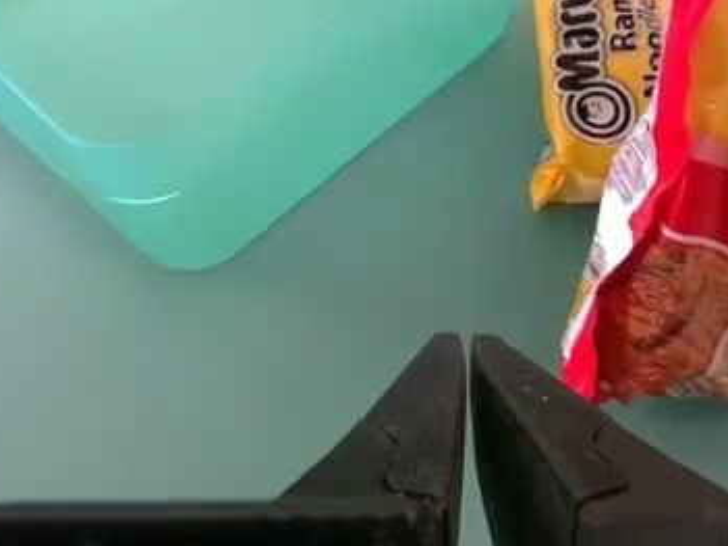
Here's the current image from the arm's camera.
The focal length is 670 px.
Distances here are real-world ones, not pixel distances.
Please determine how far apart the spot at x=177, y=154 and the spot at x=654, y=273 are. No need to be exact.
Approx. 109 millimetres

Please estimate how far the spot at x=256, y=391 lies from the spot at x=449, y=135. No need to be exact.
Approx. 110 millimetres

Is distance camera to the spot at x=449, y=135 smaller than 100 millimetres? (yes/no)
No

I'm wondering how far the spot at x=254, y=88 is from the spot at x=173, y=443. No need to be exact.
Approx. 94 millimetres

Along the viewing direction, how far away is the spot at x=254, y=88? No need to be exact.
Approx. 163 millimetres

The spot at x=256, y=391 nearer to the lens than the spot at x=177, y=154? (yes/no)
No

